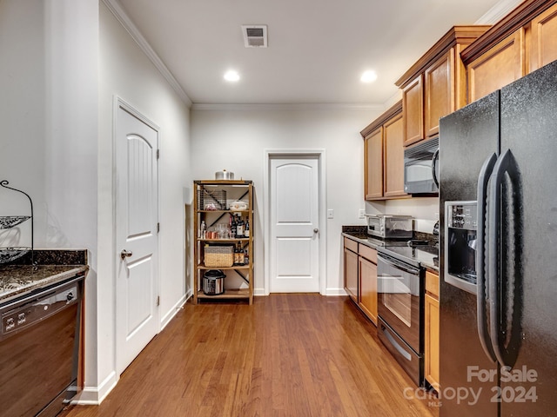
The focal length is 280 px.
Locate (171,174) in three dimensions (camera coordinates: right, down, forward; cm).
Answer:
(-121, -39, 316)

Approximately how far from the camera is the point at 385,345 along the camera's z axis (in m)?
2.42

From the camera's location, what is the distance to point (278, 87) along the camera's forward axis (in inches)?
131

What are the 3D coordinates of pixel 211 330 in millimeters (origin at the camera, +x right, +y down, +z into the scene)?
(-684, 1240, 2826)

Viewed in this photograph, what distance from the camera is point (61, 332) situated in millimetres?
1577

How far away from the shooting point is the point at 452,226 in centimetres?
130

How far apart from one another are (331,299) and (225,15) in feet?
10.9

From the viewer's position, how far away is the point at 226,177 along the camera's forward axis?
3.65m

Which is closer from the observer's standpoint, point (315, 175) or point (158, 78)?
point (158, 78)

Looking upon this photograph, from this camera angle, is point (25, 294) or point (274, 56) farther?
point (274, 56)

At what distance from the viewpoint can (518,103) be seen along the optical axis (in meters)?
0.97

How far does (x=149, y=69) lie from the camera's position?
8.38ft

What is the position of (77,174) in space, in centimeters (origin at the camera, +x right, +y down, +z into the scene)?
(-127, -22, 177)

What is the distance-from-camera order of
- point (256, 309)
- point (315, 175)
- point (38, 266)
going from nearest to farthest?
1. point (38, 266)
2. point (256, 309)
3. point (315, 175)

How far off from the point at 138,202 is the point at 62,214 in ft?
2.03

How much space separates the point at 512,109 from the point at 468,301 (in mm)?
789

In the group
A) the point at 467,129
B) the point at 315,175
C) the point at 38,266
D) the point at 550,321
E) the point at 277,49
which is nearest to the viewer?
the point at 550,321

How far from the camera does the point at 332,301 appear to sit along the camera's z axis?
3648mm

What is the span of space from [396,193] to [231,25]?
7.22ft

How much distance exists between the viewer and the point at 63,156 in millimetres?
1770

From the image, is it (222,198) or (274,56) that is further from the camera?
(222,198)

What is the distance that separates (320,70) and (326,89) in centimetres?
50

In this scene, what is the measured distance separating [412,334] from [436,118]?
158 centimetres
